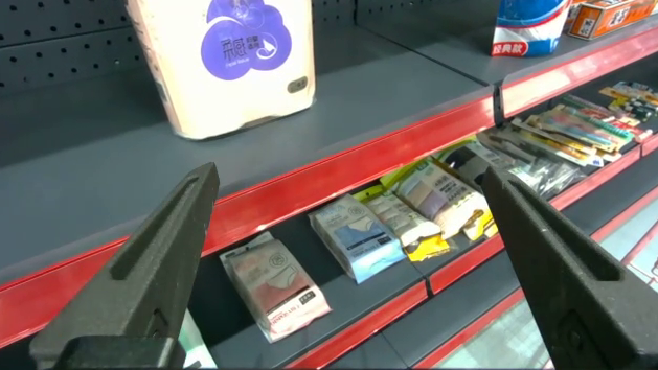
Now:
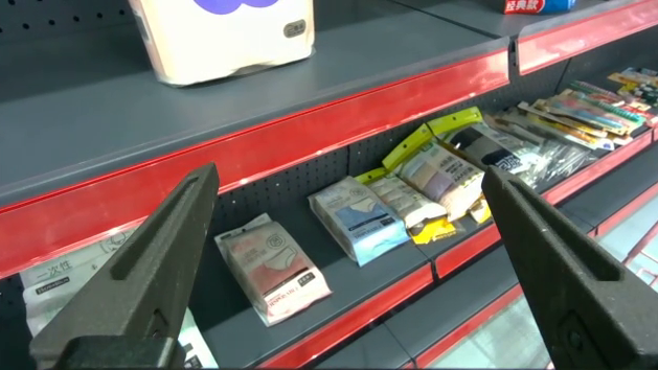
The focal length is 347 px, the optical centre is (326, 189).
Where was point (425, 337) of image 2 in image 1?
[421, 346]
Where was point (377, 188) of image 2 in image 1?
[374, 206]
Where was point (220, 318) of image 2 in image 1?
[225, 334]
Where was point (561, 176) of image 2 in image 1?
[551, 193]
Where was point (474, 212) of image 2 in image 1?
[467, 230]
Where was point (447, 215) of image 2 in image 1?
[441, 234]
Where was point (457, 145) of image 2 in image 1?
[451, 164]
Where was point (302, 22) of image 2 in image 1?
[304, 78]
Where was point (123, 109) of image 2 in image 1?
[145, 164]
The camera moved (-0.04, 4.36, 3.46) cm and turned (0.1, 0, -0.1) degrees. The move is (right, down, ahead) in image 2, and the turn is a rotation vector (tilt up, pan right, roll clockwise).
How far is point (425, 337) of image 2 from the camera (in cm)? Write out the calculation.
In image 1: (421, 346)
Lens distortion: small
With the camera's turn undone = (421, 346) rotated by (-0.1, 0, 0.1) degrees = (421, 347)
Disparity in y = 347 - 337 = 10 px
Pixels from centre = 347 - 189 = 158 px
Depth = (focal length * move down - pixels from centre * move ahead) / disparity = (347 * 4.36 - 158 * 3.46) / 10 = (1512.92 - 546.68) / 10 = 966.24 / 10 = 96.6 cm
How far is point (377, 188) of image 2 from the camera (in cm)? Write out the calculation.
In image 1: (374, 206)
Lens distortion: small
With the camera's turn undone = (374, 206) rotated by (-0.1, 0, 0.1) degrees = (374, 207)
Disparity in y = 207 - 188 = 19 px
Pixels from centre = 207 - 189 = 18 px
Depth = (focal length * move down - pixels from centre * move ahead) / disparity = (347 * 4.36 - 18 * 3.46) / 19 = (1512.92 - 62.28) / 19 = 1450.64 / 19 = 76.3 cm
